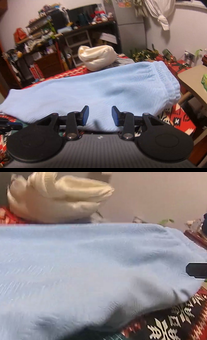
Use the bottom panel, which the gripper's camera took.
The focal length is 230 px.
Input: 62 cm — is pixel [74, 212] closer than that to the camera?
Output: yes
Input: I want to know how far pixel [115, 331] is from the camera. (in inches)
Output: 10.9 in
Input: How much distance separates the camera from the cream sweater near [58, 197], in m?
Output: 0.438 m
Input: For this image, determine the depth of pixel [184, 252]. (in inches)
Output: 18.6 in
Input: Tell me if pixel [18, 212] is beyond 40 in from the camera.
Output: no
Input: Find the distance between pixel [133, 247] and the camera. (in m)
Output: 0.468 m
